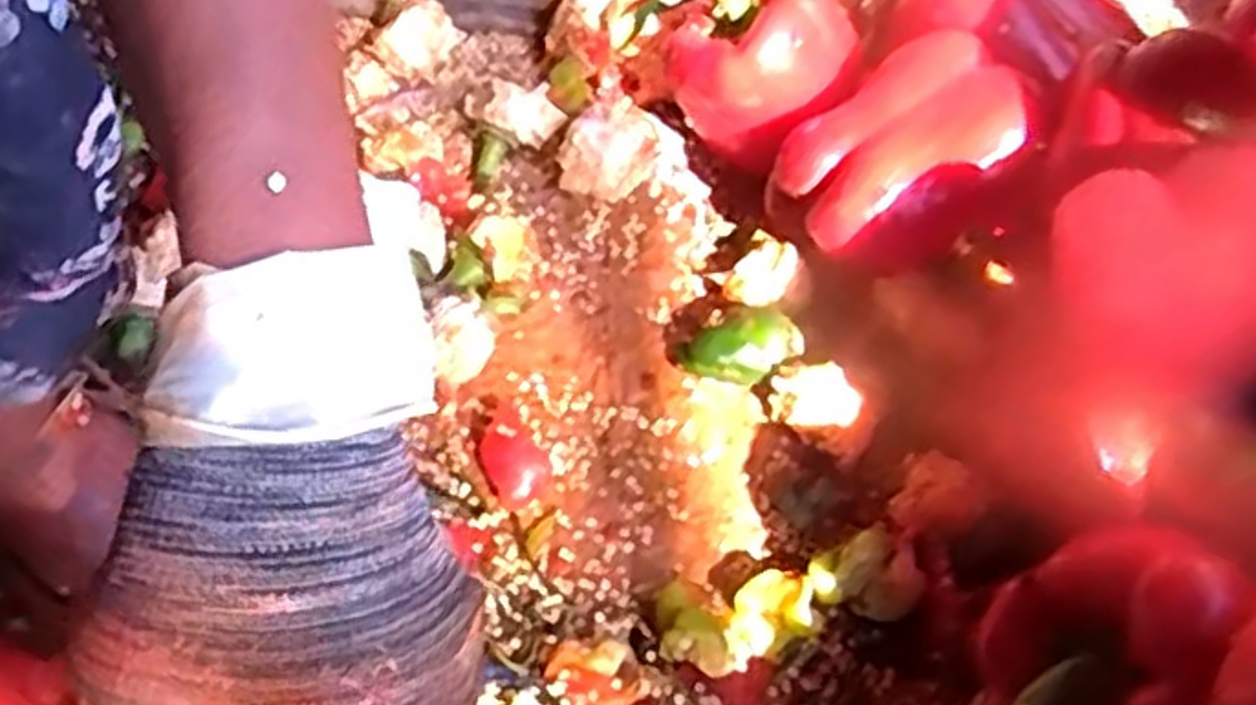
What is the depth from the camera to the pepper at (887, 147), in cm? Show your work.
Edge pixels: (983, 42), (811, 244)
True span across the line of sight ~ 11.7 cm
Apparent span = sqrt((983 - 811)**2 + (244 - 42)**2) = 265 px
Focal length ~ 1160 px
Distance from the camera = focal length * true span / apparent span = 1160 * 11.7 / 265 = 51.2 cm
